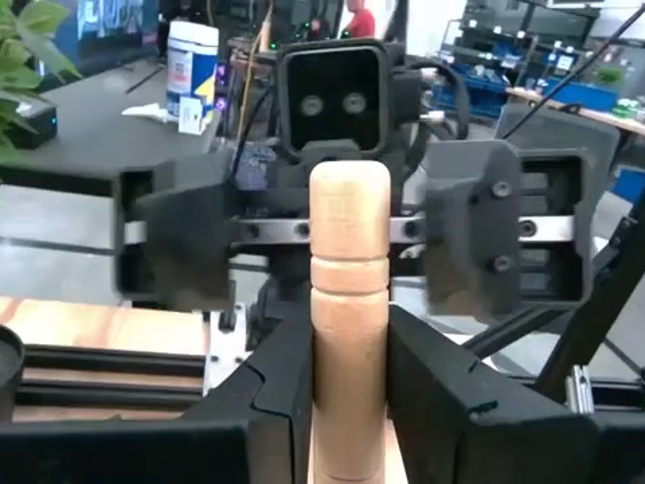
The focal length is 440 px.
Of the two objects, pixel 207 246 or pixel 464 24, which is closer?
pixel 207 246

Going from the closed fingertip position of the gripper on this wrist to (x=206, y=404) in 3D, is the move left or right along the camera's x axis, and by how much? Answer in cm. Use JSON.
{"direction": "left", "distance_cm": 2.1}

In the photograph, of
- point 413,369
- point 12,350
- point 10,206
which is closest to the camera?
point 413,369

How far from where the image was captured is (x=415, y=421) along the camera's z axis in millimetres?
76

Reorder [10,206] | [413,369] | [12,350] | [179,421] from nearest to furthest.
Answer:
[179,421] → [413,369] → [12,350] → [10,206]

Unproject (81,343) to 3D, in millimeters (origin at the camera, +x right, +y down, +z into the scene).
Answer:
(-306, 129, 532)

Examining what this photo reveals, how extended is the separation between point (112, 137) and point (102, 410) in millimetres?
568

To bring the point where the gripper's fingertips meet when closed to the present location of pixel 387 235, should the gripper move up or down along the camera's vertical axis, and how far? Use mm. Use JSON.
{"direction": "up", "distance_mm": 21}

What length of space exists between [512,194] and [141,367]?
48.7cm

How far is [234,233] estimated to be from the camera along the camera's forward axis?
0.160 metres

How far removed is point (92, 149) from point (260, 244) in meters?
0.724

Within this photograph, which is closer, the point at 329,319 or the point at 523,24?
the point at 329,319

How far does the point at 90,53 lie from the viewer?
2.533 ft

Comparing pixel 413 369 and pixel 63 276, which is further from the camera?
pixel 63 276

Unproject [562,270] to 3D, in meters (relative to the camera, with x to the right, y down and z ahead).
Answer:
(0.087, 0.011, 0.161)

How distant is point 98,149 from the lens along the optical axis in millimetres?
767

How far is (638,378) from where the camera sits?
70.1 cm

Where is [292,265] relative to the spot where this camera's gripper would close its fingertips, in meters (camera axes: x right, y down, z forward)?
(-0.017, -0.010, 0.070)

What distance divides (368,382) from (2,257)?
248.6cm

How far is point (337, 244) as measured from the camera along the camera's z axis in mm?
87

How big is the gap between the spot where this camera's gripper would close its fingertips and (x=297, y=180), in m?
0.086

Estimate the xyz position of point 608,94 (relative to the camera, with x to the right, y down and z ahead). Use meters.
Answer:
(2.633, -1.360, 4.137)

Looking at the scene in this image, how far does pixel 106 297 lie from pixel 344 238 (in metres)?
2.106

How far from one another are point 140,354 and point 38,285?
1.734 metres

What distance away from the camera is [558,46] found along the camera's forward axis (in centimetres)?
460.6

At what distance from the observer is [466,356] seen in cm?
7.8

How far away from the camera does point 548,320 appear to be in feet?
1.649
